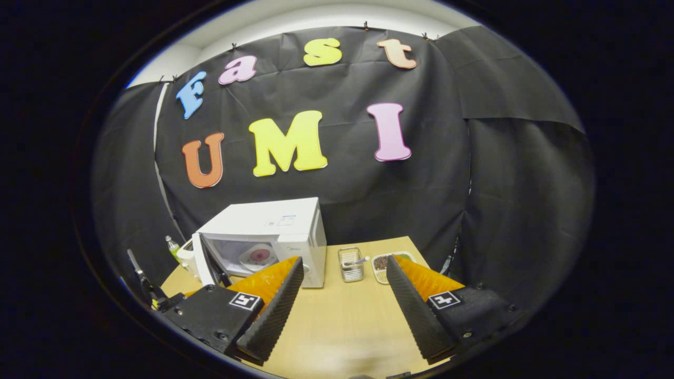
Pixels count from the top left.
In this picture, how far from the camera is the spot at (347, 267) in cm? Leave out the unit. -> 49.7
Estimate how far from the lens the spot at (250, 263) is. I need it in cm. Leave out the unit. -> 53.4
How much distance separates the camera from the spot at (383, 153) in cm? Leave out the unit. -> 70.5
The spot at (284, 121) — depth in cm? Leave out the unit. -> 67.5
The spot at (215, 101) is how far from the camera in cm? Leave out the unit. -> 55.4
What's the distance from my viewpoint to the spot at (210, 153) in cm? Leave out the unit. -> 62.6
